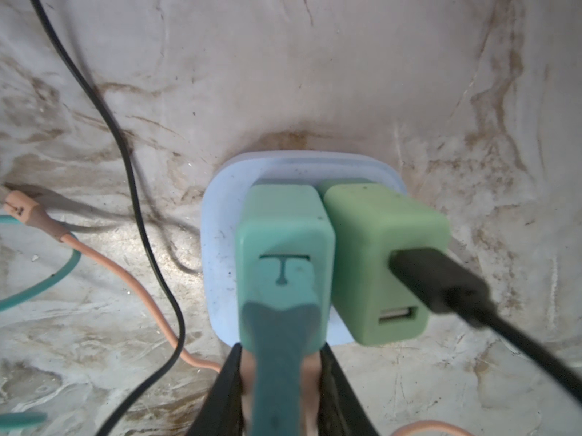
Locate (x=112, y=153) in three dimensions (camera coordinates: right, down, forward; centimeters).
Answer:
(-8.7, -2.9, 11.5)

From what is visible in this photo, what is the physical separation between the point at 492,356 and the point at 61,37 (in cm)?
33.4

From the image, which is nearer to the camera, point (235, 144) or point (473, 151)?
point (235, 144)

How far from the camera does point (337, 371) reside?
78mm

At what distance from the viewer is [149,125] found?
11.4 centimetres

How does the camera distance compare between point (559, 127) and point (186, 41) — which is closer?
point (186, 41)

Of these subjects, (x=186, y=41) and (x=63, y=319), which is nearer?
(x=186, y=41)

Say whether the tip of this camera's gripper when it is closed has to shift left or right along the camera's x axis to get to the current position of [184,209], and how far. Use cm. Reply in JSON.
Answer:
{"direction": "left", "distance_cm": 5.4}

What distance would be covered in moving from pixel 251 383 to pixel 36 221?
0.12m

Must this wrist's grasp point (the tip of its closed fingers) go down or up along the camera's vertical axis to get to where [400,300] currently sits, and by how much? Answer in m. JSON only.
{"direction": "up", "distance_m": 0.028}

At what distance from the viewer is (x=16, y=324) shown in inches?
5.35

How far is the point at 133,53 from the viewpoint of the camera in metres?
0.10

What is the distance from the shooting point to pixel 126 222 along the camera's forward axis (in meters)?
0.13

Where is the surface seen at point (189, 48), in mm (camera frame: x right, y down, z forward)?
(-45, -71, 107)

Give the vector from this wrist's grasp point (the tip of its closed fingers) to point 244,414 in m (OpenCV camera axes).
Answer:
(-0.012, 0.008, -0.018)

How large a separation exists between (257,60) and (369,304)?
10.7cm

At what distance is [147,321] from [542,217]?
263 mm

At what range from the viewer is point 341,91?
0.12 m

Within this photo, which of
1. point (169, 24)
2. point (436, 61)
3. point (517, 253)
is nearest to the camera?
point (169, 24)

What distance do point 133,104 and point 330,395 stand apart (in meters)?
0.13

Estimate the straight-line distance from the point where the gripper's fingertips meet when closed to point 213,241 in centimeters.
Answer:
5.2

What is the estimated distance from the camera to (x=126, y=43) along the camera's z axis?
0.10 meters

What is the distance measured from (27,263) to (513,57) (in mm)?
276

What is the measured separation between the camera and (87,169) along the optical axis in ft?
0.38

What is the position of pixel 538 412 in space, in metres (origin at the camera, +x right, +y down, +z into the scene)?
(0.237, 0.174, 0.246)

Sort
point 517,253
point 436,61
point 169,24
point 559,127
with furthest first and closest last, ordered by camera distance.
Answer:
point 517,253
point 559,127
point 436,61
point 169,24

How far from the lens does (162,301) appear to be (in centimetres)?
14.5
